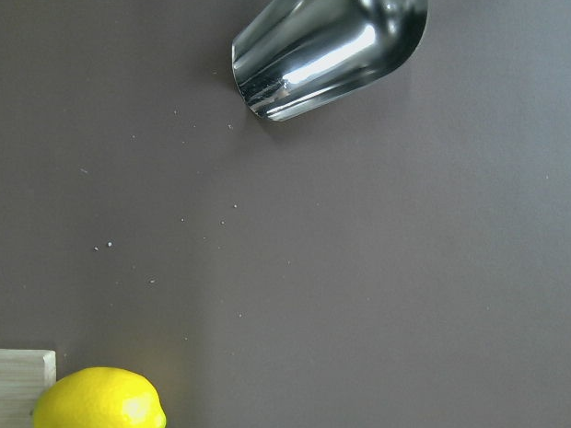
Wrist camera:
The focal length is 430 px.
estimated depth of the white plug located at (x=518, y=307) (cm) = Not in view.
